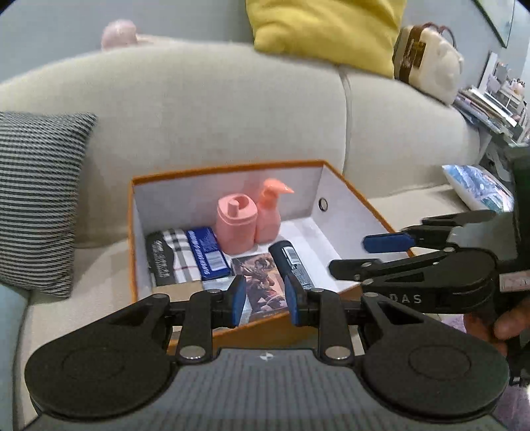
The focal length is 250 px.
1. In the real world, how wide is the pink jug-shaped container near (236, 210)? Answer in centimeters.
5.3 cm
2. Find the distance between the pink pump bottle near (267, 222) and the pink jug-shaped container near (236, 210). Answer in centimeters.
5.3 cm
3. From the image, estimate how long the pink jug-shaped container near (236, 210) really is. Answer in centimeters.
8.4 cm
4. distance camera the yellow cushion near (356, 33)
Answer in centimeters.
38.9 cm
